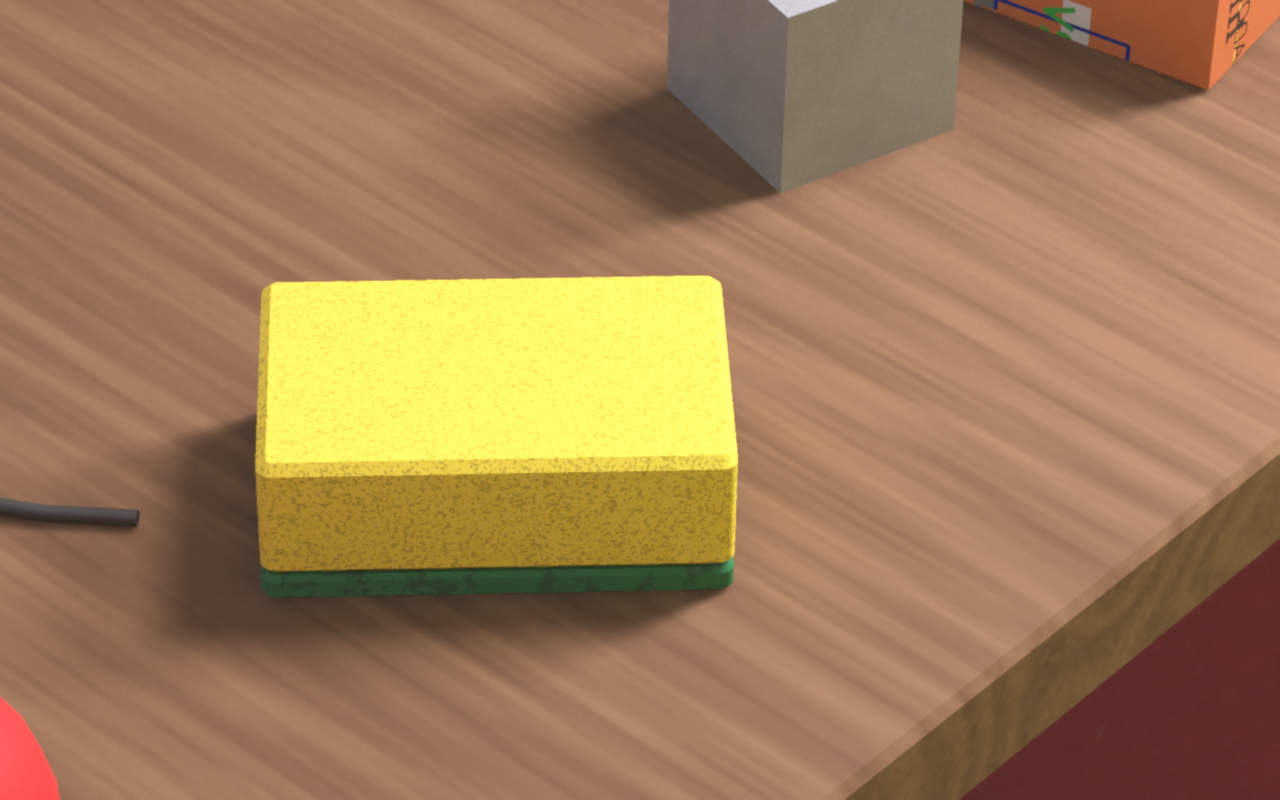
Tell me the distance from the viewpoint to the sponge at (494, 437). -> 84.8 cm
Depth to point (663, 587), please. -> 86.3 cm
Check: point (1020, 725) nearer than 60 cm to camera? -> no
In three-dimensional space, how far apart are the sponge at (494, 437) and point (1127, 11)? -> 22.6 cm
For this image, determine the depth of point (1127, 11). -> 99.9 cm
Give an estimate of the distance between point (524, 579) and point (663, 587). -> 2.7 cm
How far off is point (1139, 466) from whoever took this picture? -> 89.7 cm
